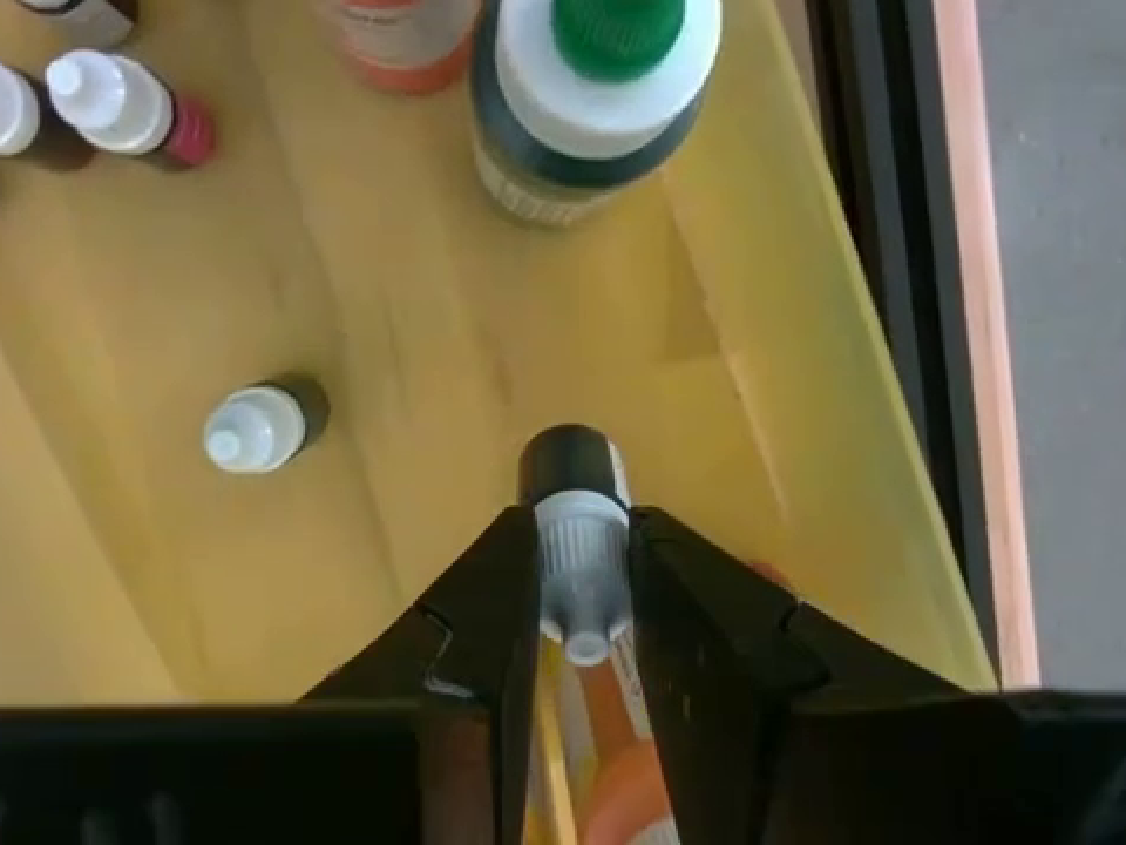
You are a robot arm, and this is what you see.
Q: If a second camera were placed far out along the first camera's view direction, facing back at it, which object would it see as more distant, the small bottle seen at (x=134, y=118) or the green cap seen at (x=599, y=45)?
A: the green cap
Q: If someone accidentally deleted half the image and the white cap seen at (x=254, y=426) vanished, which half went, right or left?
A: left
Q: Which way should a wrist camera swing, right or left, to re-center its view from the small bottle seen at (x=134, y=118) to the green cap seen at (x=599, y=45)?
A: right
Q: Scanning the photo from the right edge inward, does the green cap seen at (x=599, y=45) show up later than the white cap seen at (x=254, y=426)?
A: no
